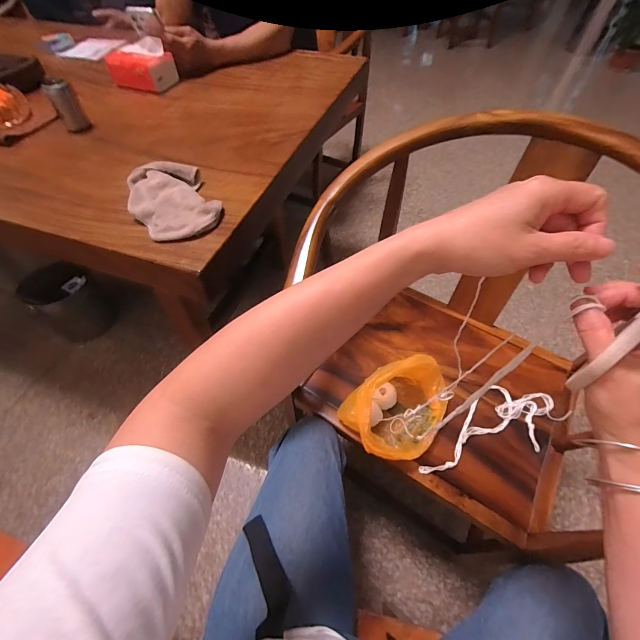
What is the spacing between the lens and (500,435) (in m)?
0.65

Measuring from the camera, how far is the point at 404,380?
0.72 meters

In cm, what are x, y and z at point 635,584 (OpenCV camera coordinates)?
(22.3, 18.6, 23.3)

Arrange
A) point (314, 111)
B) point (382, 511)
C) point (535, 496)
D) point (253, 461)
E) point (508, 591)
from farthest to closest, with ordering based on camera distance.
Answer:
point (253, 461) > point (382, 511) > point (314, 111) > point (535, 496) > point (508, 591)

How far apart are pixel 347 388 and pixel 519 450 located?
35.2 cm

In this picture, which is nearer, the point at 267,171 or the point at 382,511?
the point at 267,171

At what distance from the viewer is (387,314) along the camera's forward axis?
2.648ft

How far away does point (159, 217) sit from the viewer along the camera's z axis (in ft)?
1.61

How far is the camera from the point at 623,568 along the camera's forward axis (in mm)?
242

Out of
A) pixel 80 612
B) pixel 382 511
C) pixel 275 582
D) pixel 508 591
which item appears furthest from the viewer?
pixel 382 511

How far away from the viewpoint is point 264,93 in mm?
815

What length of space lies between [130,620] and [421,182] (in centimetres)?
207.4

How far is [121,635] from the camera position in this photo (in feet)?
0.45

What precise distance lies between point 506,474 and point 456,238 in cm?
57.9

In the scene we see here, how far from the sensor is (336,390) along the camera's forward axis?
0.73 metres

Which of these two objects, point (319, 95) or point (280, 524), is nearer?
point (280, 524)

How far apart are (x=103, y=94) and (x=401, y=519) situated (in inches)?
54.15

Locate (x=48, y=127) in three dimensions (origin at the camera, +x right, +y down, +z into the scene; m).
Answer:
(-0.574, -0.408, 0.698)

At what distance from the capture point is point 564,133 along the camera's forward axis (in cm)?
53.6

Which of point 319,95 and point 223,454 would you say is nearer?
point 223,454

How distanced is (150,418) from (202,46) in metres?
1.01

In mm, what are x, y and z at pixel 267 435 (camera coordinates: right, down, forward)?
(-177, 392, 1114)

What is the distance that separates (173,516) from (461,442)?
0.58 metres
